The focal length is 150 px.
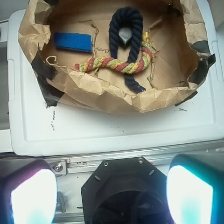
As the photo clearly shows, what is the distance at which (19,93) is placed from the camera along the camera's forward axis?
288mm

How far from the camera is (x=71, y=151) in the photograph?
0.927 ft

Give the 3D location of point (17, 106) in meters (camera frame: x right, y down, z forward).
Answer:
(-0.183, -0.010, 0.287)

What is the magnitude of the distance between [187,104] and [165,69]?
7.8cm

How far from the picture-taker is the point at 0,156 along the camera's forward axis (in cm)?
29.1

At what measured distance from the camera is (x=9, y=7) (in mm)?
284

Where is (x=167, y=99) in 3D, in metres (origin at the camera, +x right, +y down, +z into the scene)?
(0.068, -0.015, 0.192)

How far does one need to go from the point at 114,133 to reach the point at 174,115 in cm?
11.8

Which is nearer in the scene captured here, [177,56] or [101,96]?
[101,96]

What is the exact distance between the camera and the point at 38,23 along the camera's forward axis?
0.20 metres

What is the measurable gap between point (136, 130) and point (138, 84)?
0.275 ft

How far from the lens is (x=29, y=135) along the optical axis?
0.931ft

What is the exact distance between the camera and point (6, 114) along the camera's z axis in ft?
0.98

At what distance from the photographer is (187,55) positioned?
0.931 feet

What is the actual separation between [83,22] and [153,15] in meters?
0.14

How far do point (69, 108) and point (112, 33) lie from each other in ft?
0.51

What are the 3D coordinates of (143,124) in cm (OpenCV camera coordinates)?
(5.8, 2.4, 28.8)

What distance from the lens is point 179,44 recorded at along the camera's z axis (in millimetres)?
289

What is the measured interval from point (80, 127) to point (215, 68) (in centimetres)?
28.7

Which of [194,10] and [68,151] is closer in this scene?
[194,10]

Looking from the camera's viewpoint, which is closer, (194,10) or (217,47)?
(194,10)
